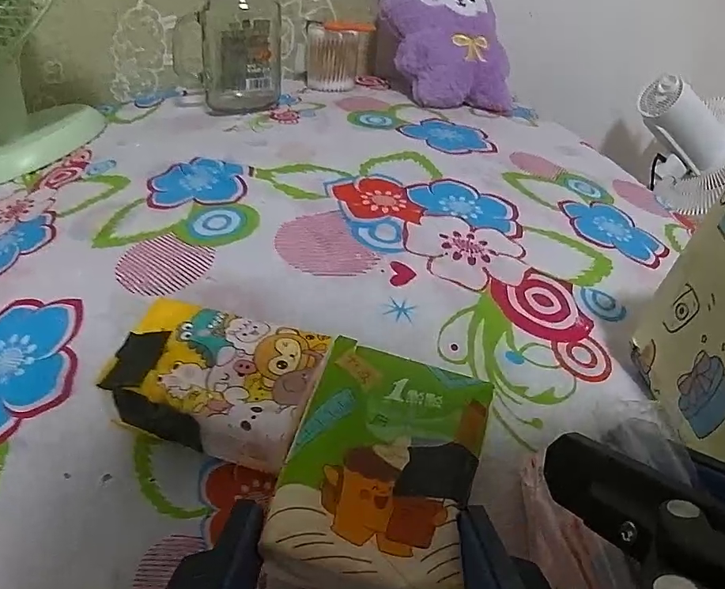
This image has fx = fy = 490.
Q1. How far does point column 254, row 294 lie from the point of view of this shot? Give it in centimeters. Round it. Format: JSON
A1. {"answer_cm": 22}

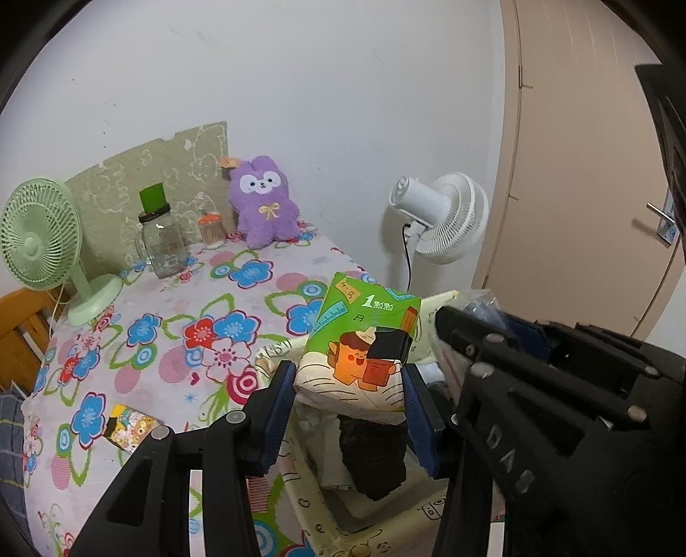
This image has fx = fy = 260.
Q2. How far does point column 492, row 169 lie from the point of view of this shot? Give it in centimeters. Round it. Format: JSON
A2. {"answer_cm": 91}

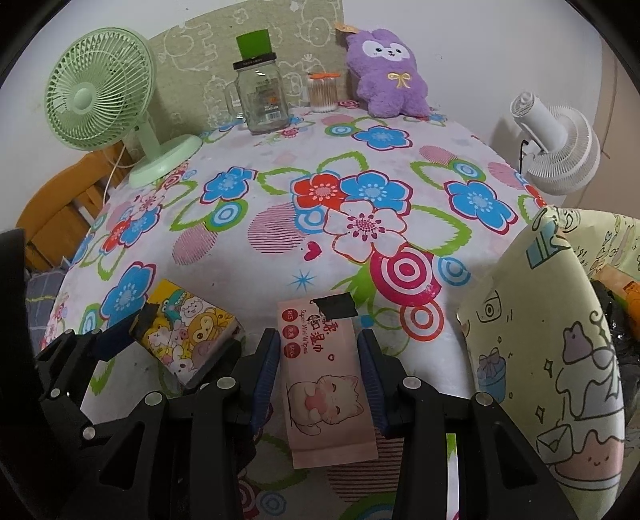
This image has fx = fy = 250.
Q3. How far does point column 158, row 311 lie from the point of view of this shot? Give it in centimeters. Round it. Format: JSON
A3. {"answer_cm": 14}

